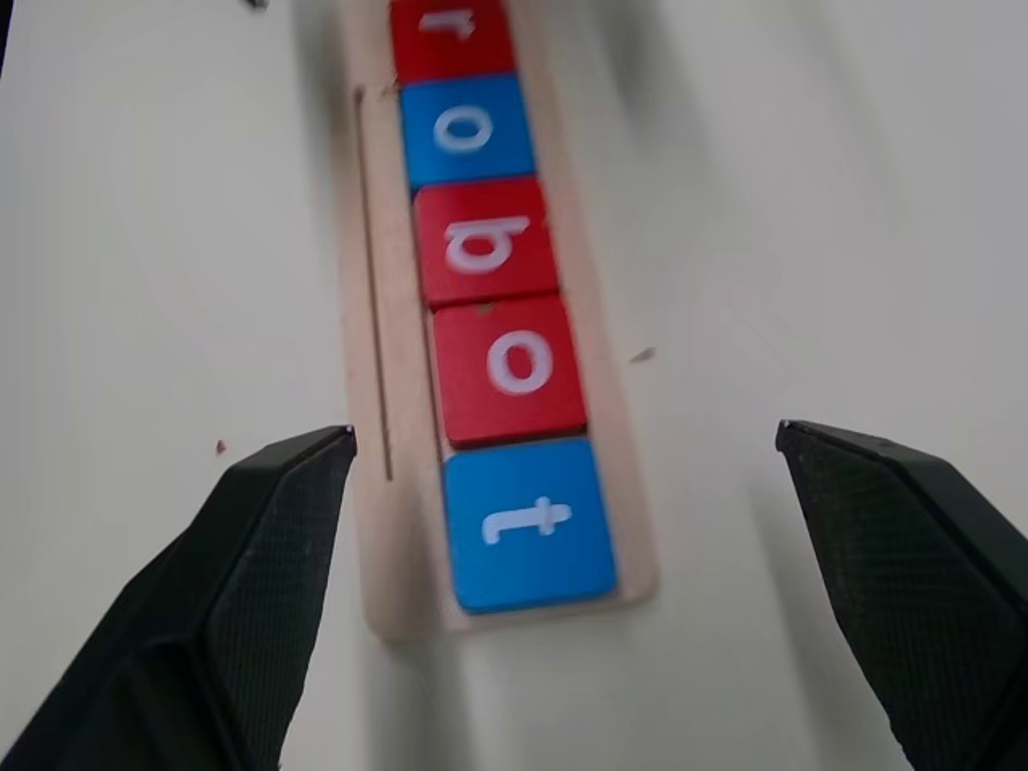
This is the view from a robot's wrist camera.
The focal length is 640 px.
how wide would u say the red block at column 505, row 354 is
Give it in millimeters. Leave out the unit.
26
